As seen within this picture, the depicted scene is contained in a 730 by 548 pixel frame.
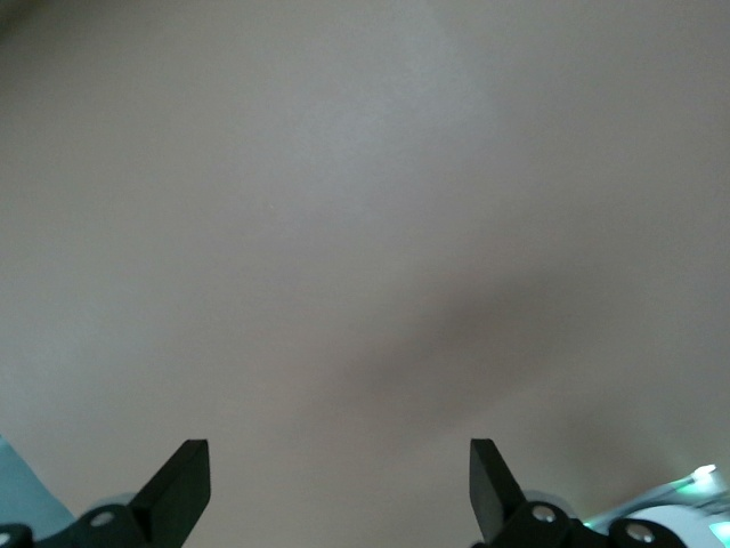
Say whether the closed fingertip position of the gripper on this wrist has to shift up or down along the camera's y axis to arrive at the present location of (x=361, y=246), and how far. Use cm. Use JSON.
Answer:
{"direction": "up", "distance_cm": 10.0}

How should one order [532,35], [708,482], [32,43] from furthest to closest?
[708,482], [32,43], [532,35]

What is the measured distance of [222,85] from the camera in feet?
1.595

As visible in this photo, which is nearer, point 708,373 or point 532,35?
point 532,35

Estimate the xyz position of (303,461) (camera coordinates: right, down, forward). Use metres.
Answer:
(-0.083, 0.236, 0.569)

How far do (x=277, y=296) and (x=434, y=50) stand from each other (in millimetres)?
323

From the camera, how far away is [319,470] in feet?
1.870

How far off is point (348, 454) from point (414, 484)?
0.093m

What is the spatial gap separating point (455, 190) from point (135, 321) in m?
0.420

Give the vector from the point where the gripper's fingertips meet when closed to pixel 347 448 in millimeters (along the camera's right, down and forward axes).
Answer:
(-17, 153, 397)

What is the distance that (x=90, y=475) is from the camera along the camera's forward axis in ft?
1.946

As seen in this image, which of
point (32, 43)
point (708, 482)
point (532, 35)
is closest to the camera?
point (532, 35)

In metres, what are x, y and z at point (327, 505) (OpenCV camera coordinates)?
(-0.053, 0.298, 0.579)

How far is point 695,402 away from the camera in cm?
52.0

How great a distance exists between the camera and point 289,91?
0.484 metres

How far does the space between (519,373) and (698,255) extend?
237mm

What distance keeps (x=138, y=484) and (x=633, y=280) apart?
67.7 centimetres

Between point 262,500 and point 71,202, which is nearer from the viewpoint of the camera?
point 71,202

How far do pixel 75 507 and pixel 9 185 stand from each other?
434 millimetres

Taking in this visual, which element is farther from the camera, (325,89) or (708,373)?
(708,373)

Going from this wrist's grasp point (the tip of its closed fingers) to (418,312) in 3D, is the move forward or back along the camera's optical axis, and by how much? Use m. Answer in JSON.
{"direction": "forward", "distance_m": 0.357}

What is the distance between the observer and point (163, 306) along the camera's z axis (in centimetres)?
54.1

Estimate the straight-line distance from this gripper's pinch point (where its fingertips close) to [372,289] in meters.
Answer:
0.359

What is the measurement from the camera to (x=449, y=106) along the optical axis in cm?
47.6

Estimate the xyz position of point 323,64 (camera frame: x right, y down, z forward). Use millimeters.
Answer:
(-49, -232, 476)

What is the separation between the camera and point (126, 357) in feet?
1.828

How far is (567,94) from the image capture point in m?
0.466
